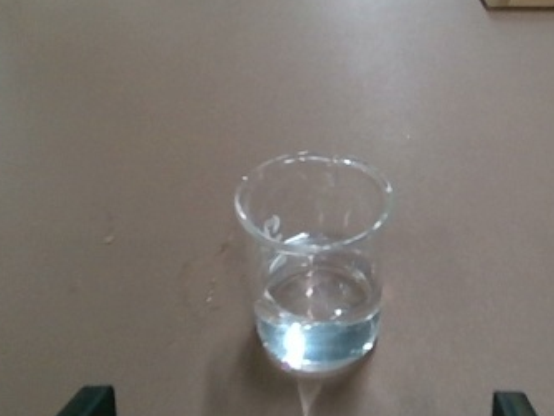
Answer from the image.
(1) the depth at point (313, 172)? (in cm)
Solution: 30.9 cm.
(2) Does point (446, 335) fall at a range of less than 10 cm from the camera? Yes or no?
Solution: No.
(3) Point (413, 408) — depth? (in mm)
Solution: 207 mm.
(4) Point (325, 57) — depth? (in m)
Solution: 0.402 m.
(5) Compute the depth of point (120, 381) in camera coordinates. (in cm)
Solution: 22.4 cm.
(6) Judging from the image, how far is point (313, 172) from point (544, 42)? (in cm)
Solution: 20.9 cm.
